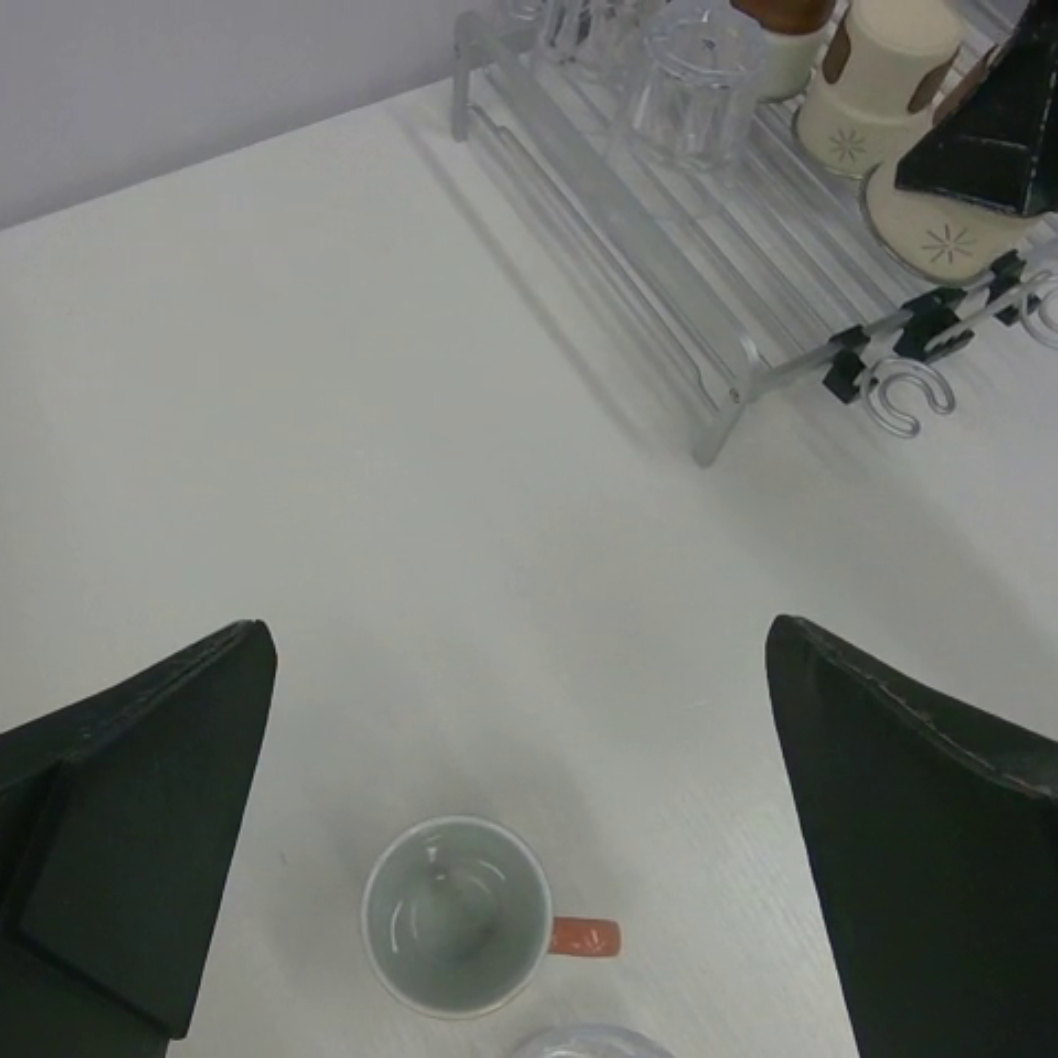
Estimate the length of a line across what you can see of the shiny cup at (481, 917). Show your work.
Real size ≈ 6.5 cm
Endpoints: (437, 818), (516, 993)
Size in the image = √((516 − 437)² + (993 − 818)²) = 192 px
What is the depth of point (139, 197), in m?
0.548
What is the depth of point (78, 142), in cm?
51.6
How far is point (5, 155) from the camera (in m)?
0.500
